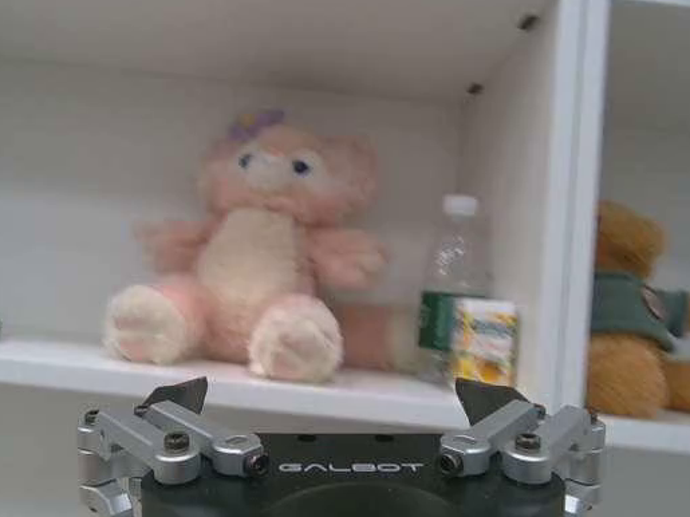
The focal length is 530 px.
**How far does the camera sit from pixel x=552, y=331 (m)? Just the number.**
0.396

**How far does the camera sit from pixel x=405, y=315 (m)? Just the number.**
0.574

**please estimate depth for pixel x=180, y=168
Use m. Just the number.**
0.614

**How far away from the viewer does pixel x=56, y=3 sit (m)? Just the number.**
0.481

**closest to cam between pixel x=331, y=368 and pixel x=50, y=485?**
pixel x=331, y=368

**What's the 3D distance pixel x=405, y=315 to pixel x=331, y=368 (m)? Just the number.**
0.190

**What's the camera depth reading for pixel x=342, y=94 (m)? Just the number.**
0.639

